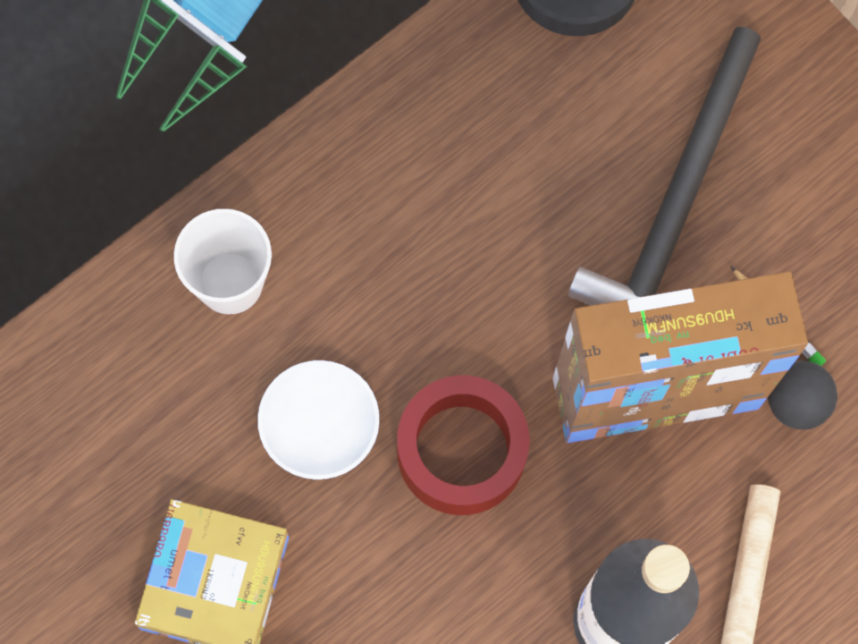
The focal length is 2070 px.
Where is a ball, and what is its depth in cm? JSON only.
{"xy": [803, 396], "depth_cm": 167.8}
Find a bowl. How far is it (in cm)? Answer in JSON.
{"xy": [318, 419], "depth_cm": 171.9}
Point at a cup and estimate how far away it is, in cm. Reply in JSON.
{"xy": [223, 259], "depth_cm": 175.4}
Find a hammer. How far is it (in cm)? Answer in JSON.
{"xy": [680, 182], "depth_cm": 175.7}
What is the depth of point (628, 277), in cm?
176.0
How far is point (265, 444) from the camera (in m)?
1.689
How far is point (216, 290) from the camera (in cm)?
174.7
